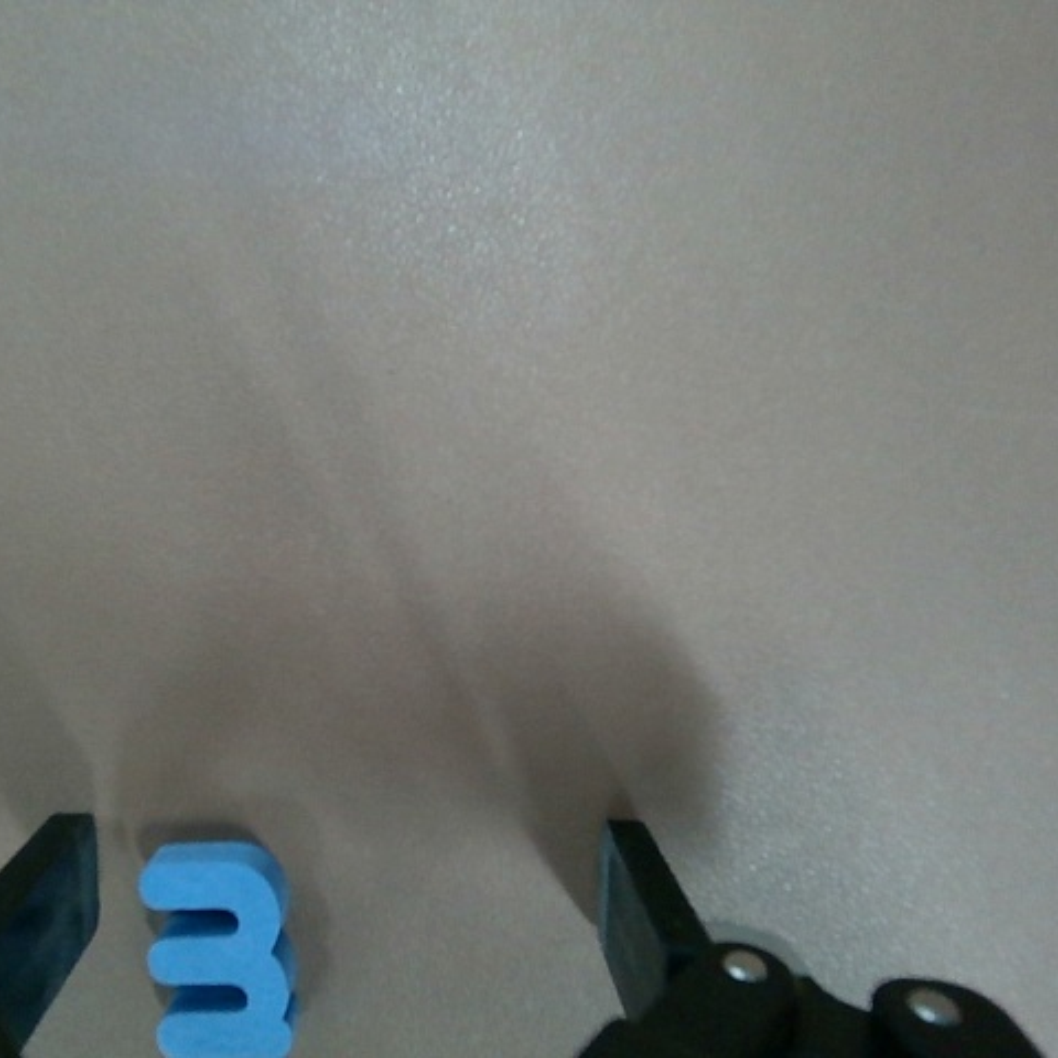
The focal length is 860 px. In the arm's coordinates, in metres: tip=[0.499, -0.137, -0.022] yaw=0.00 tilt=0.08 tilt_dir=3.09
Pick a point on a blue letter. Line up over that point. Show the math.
Blue letter: pixel (219, 964)
Going straight down, the gripper lands at: (349, 861)
Offset right in the image ≈ -0.019 m
Offset up in the image ≈ -0.009 m
Image right, in the arm's axes = (cos(yaw), sin(yaw)) = (cos(0.00), sin(0.00)) = (1.000, 0.000)
Image up, in the arm's axes = (-sin(yaw), cos(yaw)) = (0.000, 1.000)
Move = offset right * image right + offset up * image up = -0.019 * (1.000, 0.000) + (-0.009) * (0.000, 1.000) = (-0.019, -0.009) m
Target = tip + move = (0.499, -0.137) + (-0.019, -0.009) = (0.480, -0.146) m
Distance to move = sqrt((-0.019)^2 + (-0.009)^2) = 0.021 m
Already lined up (within 0.02 m)? 0.021 >= 0.02, so no
